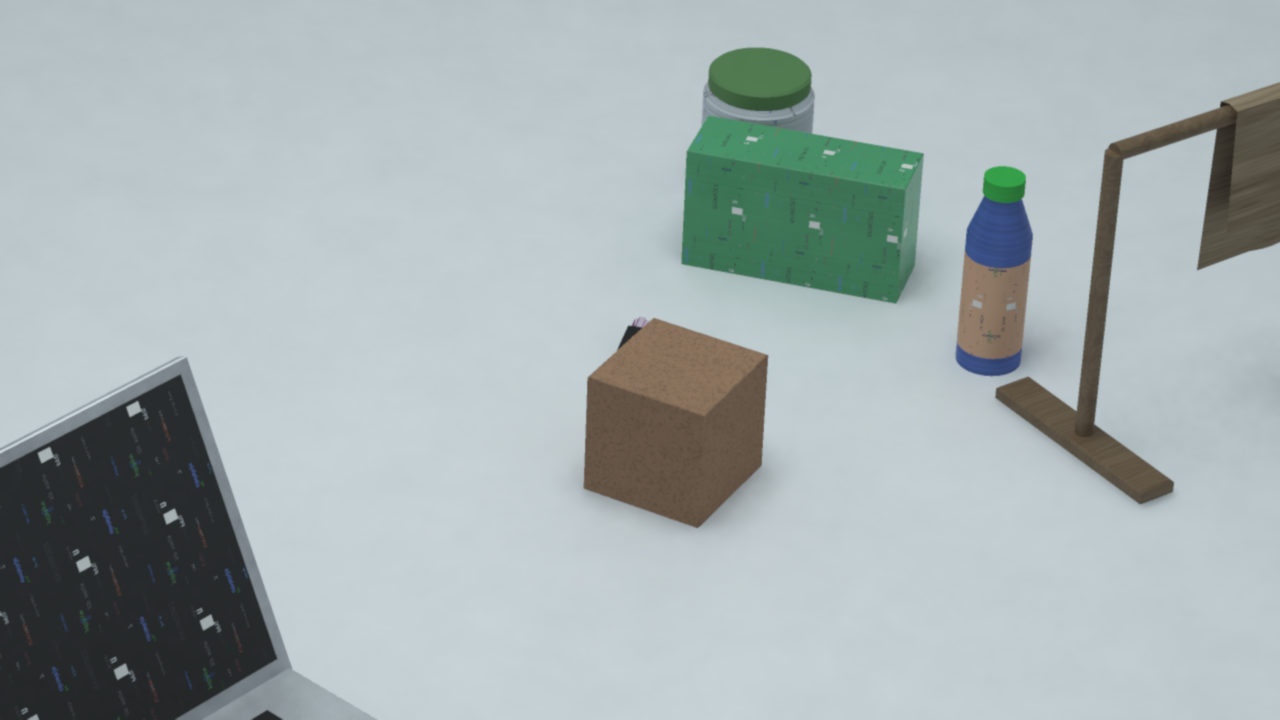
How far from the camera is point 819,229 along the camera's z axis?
3.133 metres

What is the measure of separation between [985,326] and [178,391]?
66.3cm

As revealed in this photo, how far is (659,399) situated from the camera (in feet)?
9.362

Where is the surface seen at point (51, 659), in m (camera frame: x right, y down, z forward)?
(-0.359, 0.183, 2.588)

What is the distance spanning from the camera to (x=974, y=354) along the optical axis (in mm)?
3061

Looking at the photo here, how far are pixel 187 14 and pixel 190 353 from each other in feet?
1.727

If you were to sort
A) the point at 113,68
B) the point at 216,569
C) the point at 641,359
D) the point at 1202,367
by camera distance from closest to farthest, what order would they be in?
the point at 216,569 → the point at 641,359 → the point at 1202,367 → the point at 113,68

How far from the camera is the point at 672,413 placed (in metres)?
2.852

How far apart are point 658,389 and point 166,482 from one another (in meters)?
0.379

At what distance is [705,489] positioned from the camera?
113.33 inches

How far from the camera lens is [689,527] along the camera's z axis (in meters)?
2.889

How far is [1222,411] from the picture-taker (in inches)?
119.60

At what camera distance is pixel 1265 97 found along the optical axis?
2924 millimetres

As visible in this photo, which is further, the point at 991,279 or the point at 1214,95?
the point at 1214,95

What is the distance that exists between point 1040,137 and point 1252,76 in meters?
0.216

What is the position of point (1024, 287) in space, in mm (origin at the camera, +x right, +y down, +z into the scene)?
(275, -52, 3039)

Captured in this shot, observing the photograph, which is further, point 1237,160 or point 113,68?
point 113,68

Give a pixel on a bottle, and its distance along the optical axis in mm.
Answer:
[995, 277], 3023 mm
